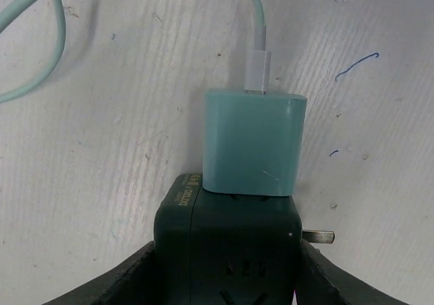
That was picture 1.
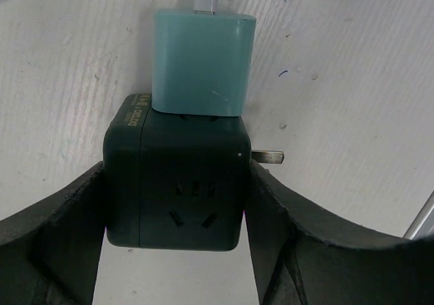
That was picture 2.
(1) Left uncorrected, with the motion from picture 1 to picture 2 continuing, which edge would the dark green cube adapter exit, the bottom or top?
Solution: top
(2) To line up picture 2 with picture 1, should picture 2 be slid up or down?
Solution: down
